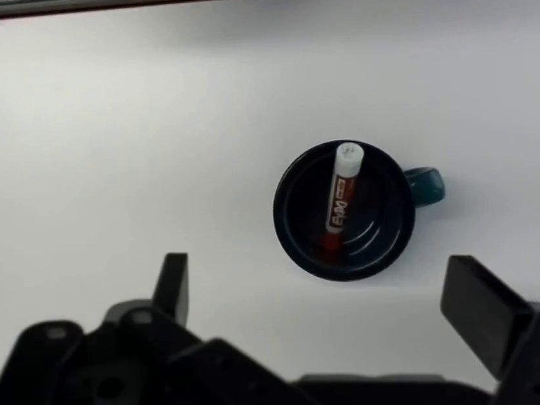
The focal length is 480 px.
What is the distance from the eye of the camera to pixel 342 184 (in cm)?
34.3

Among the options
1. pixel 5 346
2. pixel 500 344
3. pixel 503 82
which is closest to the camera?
pixel 500 344

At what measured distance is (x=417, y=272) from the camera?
44.7 centimetres

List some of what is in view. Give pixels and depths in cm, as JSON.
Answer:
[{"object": "marker", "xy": [341, 196], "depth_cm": 35.2}, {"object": "table", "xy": [98, 175], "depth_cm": 45.9}]

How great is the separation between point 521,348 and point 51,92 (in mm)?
465

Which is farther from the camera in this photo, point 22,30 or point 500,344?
point 22,30

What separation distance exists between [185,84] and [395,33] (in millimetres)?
192

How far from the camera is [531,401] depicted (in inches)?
3.31

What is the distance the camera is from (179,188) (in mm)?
455

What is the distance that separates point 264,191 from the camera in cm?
45.1

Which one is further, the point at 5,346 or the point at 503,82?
the point at 5,346

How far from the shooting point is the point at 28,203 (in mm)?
465

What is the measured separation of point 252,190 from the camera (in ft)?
1.480

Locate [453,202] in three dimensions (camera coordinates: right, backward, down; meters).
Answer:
(0.161, -0.440, 0.000)

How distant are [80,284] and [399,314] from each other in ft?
1.026

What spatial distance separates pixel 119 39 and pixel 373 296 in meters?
0.341

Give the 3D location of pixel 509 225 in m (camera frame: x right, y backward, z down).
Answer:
(0.207, -0.438, 0.020)

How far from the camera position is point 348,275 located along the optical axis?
1.213 feet
